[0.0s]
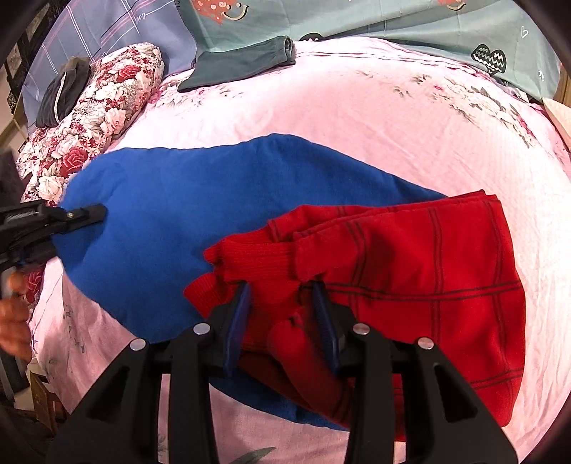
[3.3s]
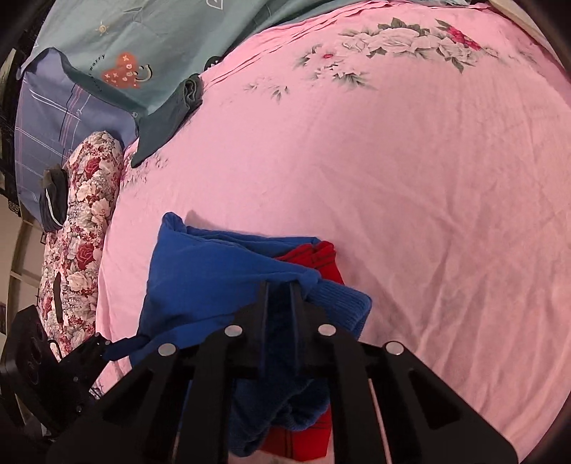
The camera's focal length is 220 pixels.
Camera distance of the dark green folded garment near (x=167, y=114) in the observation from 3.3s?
It's roughly 0.416m from the lens.
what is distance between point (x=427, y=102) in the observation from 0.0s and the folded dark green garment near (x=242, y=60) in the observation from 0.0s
I get 0.371m.
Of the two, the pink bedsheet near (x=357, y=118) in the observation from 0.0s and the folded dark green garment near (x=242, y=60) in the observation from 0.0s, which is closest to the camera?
The pink bedsheet, it seems.
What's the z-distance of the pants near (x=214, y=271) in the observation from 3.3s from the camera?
I'd say 0.157m.
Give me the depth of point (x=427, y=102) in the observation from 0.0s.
0.230m.
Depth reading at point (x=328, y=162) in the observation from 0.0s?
0.158m or so.
